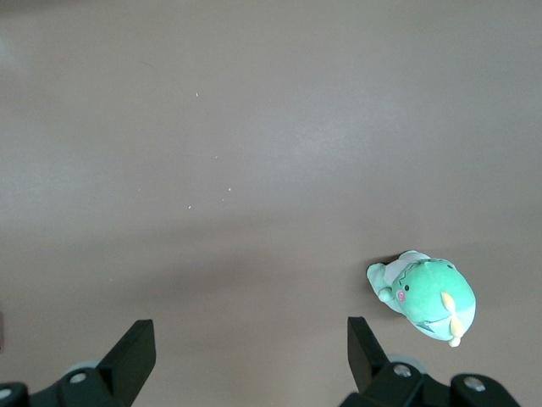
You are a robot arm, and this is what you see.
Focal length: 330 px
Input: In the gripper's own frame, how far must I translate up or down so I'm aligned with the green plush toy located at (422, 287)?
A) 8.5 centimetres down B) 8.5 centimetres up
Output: A
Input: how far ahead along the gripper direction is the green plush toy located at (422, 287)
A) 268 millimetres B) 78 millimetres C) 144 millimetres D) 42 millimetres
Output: A
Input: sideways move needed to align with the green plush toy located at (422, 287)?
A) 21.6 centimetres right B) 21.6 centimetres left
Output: A
